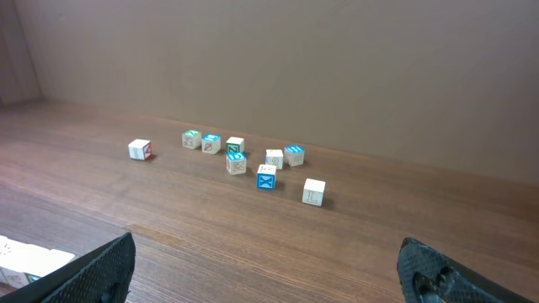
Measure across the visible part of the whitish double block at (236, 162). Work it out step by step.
Real size ≈ 3.8 cm
Edges: (236, 152), (236, 173)
Apparent size = 173 − 152 = 21 px
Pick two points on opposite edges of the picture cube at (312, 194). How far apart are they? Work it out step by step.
Real size ≈ 3.7 cm
Edges: (311, 204), (315, 180)
Apparent size = √((315 − 311)² + (204 − 180)²) = 24 px
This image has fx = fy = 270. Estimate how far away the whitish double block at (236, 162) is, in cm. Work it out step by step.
Distance from the camera = focal length × real size ÷ apparent size = 270 × 3.8 ÷ 21 = 48.9 cm
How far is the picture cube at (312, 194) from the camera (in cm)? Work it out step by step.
Distance from the camera = focal length × real size ÷ apparent size = 270 × 3.7 ÷ 24 = 41.6 cm
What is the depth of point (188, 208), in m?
0.41
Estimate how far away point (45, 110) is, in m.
0.77
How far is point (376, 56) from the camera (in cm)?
52.5
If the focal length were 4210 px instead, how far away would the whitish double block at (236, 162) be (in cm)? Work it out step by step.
Distance from the camera = focal length × real size ÷ apparent size = 4210 × 3.8 ÷ 21 = 761.8 cm
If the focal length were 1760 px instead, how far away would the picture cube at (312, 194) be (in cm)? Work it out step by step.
Distance from the camera = focal length × real size ÷ apparent size = 1760 × 3.7 ÷ 24 = 271.3 cm
